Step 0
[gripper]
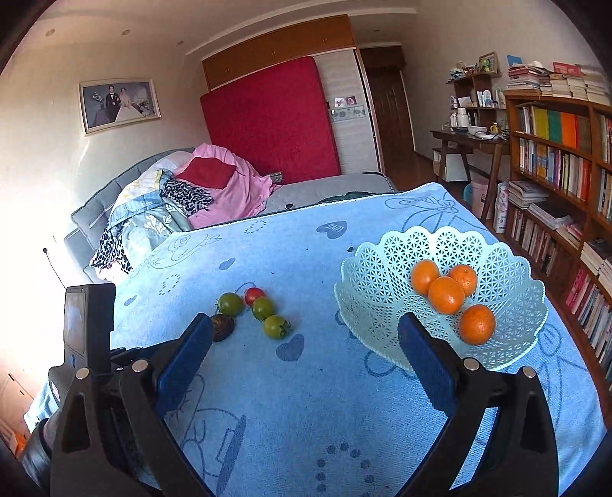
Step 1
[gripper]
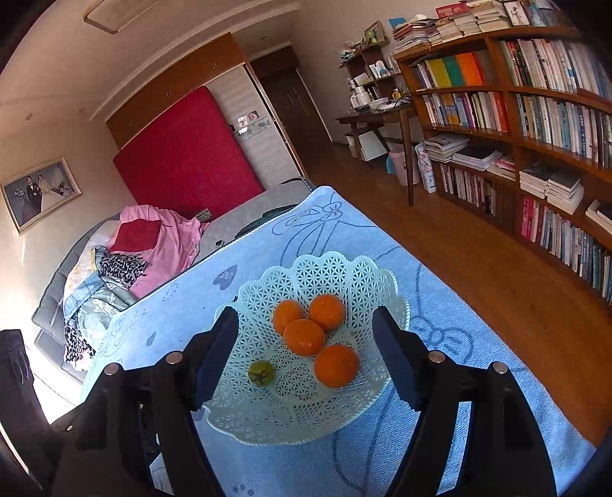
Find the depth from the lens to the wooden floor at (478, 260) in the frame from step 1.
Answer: 100.8cm.
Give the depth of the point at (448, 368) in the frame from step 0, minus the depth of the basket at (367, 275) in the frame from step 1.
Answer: -16.8cm.
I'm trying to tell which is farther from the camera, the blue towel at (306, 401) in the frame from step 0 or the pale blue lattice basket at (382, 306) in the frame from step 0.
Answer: The pale blue lattice basket.
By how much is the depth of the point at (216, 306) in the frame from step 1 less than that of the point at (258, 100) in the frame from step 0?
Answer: 232.1cm.
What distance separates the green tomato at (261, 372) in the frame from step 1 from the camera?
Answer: 21.2cm.
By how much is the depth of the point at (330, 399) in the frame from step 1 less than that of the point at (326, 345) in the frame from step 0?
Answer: 6.0cm.
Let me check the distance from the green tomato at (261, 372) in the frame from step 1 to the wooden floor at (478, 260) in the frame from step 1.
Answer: 126.7cm.
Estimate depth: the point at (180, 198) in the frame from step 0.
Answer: 127.7cm.
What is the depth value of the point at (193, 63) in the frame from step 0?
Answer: 252.9cm.
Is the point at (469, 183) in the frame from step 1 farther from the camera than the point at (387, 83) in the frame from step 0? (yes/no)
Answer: No.
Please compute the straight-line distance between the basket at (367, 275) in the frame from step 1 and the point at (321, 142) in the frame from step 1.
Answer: 551.4cm.
